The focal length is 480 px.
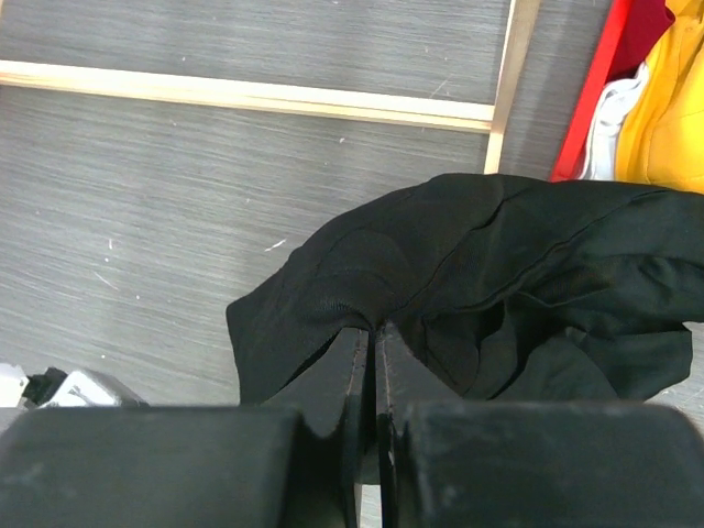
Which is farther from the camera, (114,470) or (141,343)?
(141,343)

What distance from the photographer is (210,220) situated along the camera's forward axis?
0.502 meters

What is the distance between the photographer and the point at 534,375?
12.18 inches

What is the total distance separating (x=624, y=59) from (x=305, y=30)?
0.307 meters

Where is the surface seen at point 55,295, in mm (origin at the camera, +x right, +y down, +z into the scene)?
(-325, 35, 538)

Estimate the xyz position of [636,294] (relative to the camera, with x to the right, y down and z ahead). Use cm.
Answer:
(19.2, 2.0, 30.8)

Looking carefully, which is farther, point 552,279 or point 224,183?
point 224,183

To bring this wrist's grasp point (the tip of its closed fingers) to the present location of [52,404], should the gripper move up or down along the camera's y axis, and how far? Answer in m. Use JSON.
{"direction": "down", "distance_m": 0.050}

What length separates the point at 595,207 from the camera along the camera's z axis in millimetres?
299

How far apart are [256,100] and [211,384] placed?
0.288m

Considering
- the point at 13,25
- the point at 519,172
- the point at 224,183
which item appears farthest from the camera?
the point at 13,25

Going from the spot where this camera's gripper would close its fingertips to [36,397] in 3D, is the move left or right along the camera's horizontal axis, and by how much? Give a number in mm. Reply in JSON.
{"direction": "left", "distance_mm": 163}

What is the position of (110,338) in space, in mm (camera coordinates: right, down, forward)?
(-256, 79, 518)

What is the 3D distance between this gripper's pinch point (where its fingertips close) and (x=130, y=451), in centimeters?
11.9

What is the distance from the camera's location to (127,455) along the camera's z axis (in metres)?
0.032

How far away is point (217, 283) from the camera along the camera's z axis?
495 millimetres

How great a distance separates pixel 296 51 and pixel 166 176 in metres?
0.190

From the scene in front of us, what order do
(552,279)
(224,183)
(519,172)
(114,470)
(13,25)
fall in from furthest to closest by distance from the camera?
(13,25) > (224,183) > (519,172) > (552,279) > (114,470)

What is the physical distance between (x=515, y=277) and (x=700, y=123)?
18.0cm

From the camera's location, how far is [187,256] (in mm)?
505

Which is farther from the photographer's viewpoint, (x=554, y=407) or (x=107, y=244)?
(x=107, y=244)

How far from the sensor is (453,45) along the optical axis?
46.0 centimetres

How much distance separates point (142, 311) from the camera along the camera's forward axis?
51.2cm

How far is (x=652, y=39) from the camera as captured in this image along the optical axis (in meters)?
0.339

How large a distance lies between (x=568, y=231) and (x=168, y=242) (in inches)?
15.50

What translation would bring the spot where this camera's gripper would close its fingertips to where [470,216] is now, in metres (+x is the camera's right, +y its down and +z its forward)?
(0.065, -0.048, 0.132)

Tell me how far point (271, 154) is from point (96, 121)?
0.214 meters
